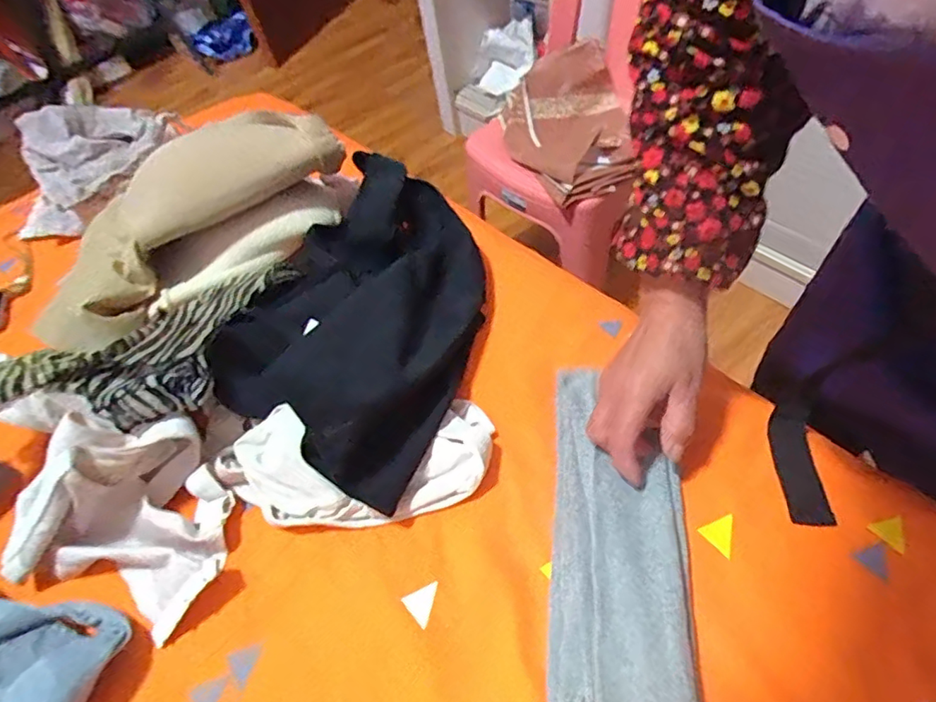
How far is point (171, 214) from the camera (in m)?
0.532
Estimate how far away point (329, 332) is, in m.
0.459
